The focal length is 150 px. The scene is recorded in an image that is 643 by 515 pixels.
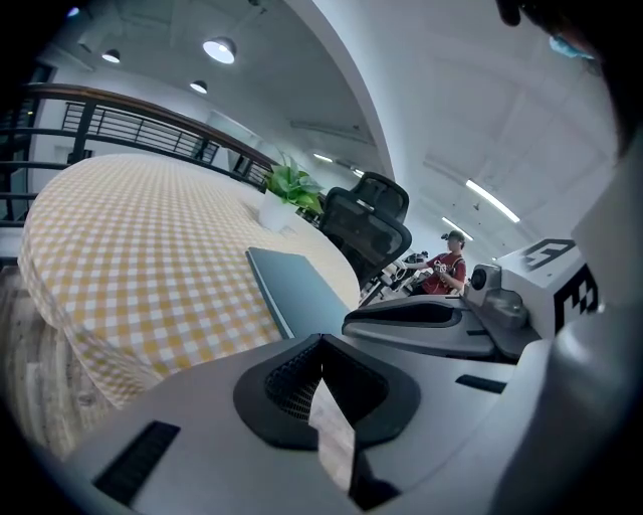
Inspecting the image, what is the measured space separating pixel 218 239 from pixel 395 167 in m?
3.08

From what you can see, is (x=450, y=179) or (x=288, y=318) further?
(x=450, y=179)

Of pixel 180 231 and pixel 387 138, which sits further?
pixel 387 138

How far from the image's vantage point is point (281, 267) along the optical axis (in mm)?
271

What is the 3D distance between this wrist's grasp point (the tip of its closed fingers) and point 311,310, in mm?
114

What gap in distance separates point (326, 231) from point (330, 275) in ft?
1.75

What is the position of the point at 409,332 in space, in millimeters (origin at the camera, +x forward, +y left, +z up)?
(84, -58, -48)

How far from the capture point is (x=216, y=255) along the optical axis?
0.666ft

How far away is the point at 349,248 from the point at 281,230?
447 millimetres

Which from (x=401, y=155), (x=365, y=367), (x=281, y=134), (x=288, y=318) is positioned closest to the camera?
(x=365, y=367)

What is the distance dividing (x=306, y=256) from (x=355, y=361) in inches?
13.92

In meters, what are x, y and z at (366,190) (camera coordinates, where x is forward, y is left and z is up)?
(0.666, -0.218, 0.322)

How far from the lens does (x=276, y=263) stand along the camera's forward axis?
0.897ft

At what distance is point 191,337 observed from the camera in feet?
0.33

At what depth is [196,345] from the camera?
0.10 meters

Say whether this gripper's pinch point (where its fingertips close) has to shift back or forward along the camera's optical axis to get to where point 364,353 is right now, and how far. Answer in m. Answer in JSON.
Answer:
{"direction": "back", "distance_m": 0.038}

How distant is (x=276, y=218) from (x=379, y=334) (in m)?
0.39

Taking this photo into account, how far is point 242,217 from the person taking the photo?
14.97 inches

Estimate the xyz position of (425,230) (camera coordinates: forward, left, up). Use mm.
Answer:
(4606, -3649, 966)

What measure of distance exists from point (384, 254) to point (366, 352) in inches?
26.97

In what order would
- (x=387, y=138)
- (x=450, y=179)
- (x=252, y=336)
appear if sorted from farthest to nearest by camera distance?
(x=450, y=179), (x=387, y=138), (x=252, y=336)

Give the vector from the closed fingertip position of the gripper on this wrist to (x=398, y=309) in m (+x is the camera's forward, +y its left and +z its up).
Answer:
(0.015, -0.063, 0.007)

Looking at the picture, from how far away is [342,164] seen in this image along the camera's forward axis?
4767mm

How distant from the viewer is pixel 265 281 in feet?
0.71

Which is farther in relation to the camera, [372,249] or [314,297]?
[372,249]

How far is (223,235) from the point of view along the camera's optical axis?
258mm

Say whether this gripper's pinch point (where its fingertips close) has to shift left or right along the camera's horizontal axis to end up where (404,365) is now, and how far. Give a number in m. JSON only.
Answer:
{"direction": "right", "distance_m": 0.030}
